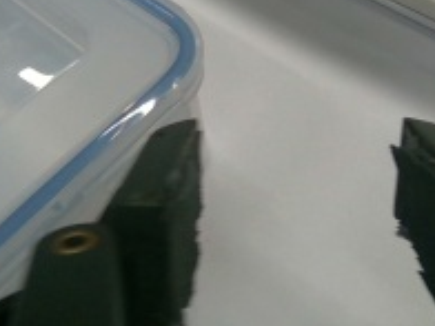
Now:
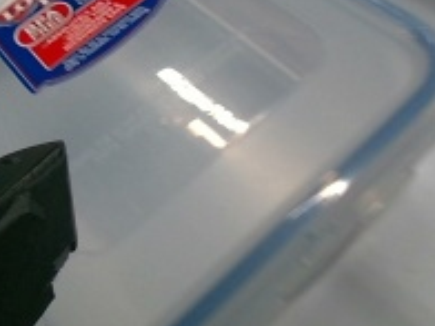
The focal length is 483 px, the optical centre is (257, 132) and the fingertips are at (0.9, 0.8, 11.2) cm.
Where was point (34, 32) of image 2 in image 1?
out of view
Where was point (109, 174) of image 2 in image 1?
out of view
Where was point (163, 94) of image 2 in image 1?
out of view
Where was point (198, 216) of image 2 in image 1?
out of view
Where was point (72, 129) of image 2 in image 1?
out of view
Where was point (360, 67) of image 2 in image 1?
[120, 55]
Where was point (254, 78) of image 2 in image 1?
[20, 70]
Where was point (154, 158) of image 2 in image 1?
out of view
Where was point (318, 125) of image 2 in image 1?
[76, 108]
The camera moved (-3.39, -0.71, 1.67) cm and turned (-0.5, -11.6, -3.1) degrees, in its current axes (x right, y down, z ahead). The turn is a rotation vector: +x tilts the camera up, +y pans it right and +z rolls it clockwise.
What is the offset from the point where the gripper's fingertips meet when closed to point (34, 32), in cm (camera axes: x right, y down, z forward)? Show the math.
Same point in image 1: out of view, so can't triangulate
Estimated depth: about 14.3 cm
Right of the camera = (x - centre x) * depth / focal length = (34 - 257) * 14.3 / 483 = -6.6 cm
Down from the camera = (y - centre y) * depth / focal length = (32 - 132) * 14.3 / 483 = -3.0 cm
From the fingertips = (right, down, depth) - fingertips = (-6.6, -3.0, 14.3) - (0.9, 0.8, 11.2) = (-7.5, -3.8, 3.1) cm
Would closing now pinch that exact spot? no
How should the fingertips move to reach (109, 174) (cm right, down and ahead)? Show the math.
Same point in image 1: out of view, so can't triangulate
Estimated depth: about 11.4 cm
Right of the camera = (x - centre x) * depth / focal length = (109 - 257) * 11.4 / 483 = -3.5 cm
Down from the camera = (y - centre y) * depth / focal length = (174 - 132) * 11.4 / 483 = 1.0 cm
From the fingertips = (right, down, depth) - fingertips = (-3.5, 1.0, 11.4) - (0.9, 0.8, 11.2) = (-4.4, 0.2, 0.2) cm
Would closing now pinch that exact spot? maybe
